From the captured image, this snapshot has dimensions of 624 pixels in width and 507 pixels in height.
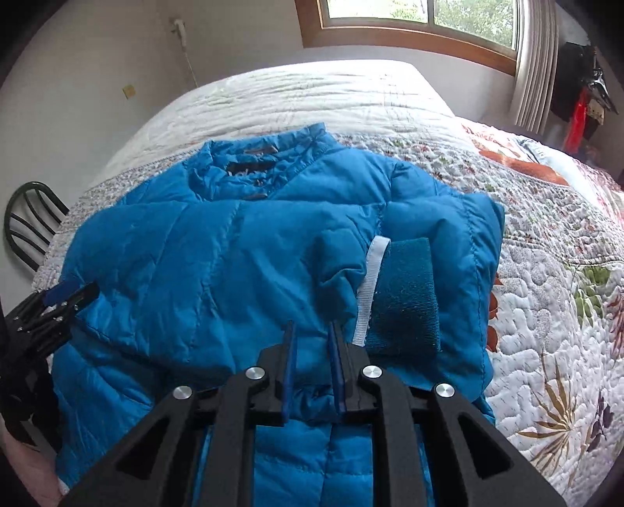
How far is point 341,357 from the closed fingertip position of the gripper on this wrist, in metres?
0.047

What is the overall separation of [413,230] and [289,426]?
0.140m

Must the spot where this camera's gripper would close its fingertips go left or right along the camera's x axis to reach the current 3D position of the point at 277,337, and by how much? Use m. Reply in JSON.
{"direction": "left", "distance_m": 0.020}

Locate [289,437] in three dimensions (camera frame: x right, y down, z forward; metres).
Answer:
(-0.012, 0.096, 0.109)

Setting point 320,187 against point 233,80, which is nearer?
point 320,187

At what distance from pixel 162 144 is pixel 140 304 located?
46.9cm

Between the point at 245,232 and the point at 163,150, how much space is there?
426mm

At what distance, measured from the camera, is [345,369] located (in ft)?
0.254

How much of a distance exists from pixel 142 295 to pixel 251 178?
16.3cm

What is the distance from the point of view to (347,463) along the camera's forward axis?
0.316ft

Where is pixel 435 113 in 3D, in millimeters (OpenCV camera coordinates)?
(221, -273, 323)

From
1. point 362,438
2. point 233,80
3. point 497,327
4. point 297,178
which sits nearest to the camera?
point 362,438

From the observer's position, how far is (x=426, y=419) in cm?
5.8

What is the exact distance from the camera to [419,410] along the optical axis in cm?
6.0

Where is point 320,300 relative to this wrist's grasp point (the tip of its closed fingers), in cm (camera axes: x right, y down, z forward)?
(0.4, -1.7, 0.3)

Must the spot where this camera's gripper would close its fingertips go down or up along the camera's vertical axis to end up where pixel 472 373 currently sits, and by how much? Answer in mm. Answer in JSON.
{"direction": "down", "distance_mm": 21}

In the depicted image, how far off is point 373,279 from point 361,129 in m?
0.264

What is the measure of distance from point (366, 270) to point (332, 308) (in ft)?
0.095

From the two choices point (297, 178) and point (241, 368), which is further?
point (297, 178)

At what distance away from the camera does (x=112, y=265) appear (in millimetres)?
177

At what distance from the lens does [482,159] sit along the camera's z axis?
0.797 feet

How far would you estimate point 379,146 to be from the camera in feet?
0.871

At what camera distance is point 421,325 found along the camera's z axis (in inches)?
4.41

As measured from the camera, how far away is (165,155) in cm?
37.6

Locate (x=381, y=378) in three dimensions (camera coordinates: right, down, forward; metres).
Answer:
(0.023, 0.037, 0.070)

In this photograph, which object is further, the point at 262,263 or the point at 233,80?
the point at 233,80

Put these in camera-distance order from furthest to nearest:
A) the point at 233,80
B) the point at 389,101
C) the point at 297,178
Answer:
the point at 233,80, the point at 389,101, the point at 297,178
